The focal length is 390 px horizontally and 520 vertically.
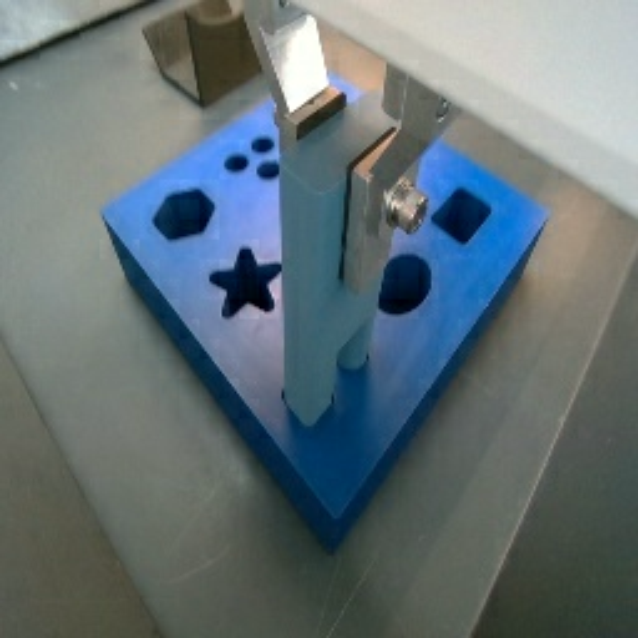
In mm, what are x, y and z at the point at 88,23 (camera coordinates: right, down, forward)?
(-299, -300, 518)

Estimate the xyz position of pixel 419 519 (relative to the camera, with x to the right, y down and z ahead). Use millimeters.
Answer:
(63, 86, 224)

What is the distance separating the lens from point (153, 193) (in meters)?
0.286

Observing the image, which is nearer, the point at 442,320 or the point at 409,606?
the point at 409,606

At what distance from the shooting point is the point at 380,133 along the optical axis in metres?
0.127

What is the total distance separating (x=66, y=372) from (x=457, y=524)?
26.5 centimetres

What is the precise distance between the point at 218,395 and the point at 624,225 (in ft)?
1.220

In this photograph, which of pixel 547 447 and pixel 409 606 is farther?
pixel 547 447

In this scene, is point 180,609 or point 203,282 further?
point 203,282

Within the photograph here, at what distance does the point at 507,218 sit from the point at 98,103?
430 millimetres

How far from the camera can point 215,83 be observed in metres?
0.426

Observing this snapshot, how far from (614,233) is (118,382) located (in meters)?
0.420

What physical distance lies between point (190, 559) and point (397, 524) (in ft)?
0.382

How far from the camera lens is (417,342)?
0.748 feet

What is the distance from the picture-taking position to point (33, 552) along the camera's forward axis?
0.182 m

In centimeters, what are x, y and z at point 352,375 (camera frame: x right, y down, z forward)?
(2.3, 2.2, 21.6)

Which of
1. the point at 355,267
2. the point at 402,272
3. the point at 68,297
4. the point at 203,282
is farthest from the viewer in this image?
the point at 68,297

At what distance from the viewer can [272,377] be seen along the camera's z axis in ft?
0.704

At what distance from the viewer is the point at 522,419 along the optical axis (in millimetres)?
256

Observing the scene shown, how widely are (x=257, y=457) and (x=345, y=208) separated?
0.498 feet

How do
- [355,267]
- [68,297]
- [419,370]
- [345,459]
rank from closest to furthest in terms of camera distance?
[355,267] → [345,459] → [419,370] → [68,297]

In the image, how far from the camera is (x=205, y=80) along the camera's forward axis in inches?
16.39

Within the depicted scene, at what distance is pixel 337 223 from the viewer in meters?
0.126
